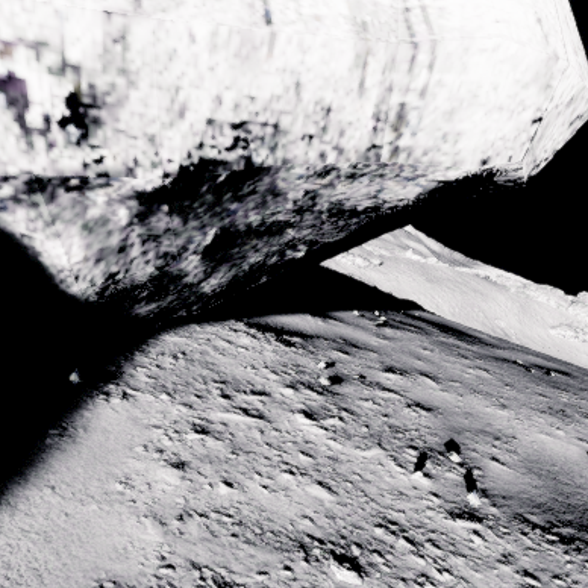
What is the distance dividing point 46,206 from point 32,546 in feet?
4.10

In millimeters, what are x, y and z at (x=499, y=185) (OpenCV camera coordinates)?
(1095, -583, 2614)

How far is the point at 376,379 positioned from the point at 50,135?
84.6 inches

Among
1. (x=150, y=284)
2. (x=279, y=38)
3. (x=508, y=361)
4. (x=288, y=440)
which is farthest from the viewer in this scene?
(x=508, y=361)

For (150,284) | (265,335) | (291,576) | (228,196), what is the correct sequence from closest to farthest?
1. (291,576)
2. (228,196)
3. (150,284)
4. (265,335)

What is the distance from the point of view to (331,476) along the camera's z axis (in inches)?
71.4

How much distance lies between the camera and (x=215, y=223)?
7.70ft

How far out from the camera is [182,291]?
2767 millimetres

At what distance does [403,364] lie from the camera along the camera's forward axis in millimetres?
3403

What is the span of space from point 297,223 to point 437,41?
1.09 meters

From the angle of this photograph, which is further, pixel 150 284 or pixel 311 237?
pixel 311 237

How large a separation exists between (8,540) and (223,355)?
164 cm

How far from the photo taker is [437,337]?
4891 millimetres

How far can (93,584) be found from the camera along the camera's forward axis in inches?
44.9

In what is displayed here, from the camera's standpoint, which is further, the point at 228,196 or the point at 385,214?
the point at 385,214

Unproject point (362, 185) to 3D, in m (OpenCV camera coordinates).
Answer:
(0.35, -0.55, 2.46)

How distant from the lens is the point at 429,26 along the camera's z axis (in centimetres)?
206

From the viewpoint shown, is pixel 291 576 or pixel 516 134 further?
pixel 516 134

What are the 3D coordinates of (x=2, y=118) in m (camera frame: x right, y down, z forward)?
(-1.03, -0.62, 1.67)

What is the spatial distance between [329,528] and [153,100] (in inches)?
63.5

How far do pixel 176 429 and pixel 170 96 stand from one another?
1284 millimetres

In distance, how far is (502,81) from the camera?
84.0 inches

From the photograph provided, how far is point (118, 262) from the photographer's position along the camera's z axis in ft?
7.45
